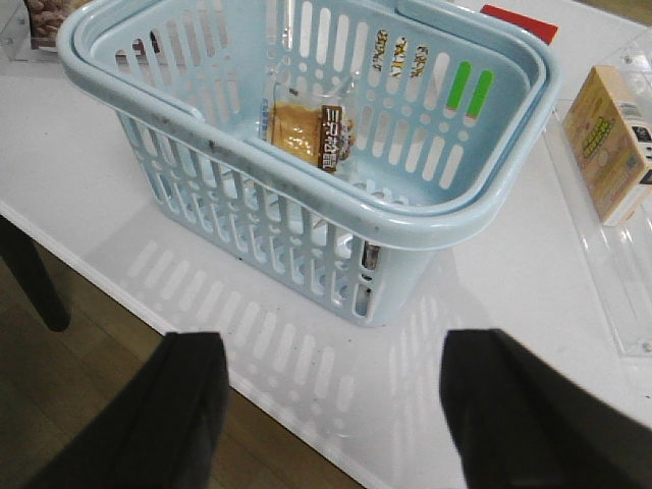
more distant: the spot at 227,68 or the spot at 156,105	the spot at 227,68
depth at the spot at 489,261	0.48 meters
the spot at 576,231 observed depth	0.51 meters
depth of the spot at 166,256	0.46 meters
